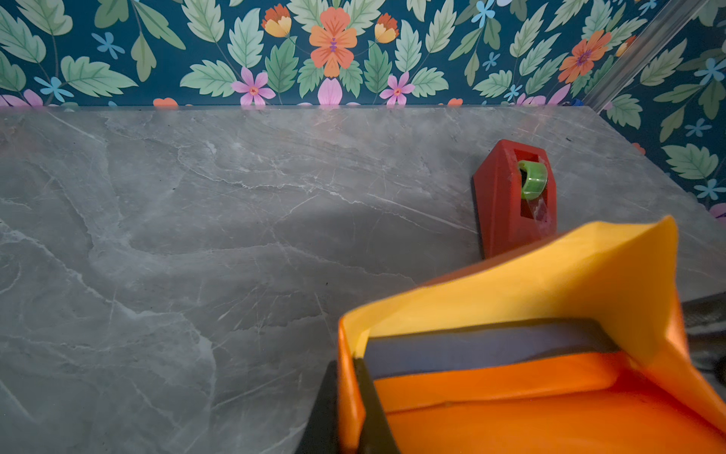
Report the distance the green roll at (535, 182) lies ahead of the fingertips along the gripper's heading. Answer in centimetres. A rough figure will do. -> 20 cm
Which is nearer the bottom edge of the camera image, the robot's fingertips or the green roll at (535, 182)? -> the robot's fingertips
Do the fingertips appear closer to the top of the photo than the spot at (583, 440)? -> yes
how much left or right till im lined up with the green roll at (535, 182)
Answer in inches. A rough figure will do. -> 8 in to the right
